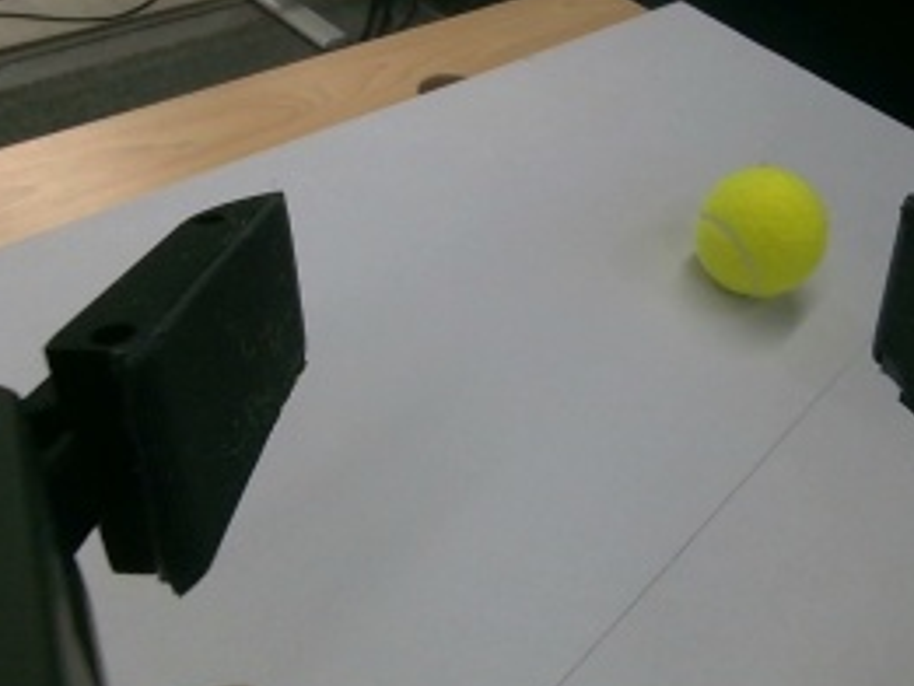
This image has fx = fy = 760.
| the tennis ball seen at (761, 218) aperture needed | 62 millimetres |
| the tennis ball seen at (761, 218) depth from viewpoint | 362 millimetres |
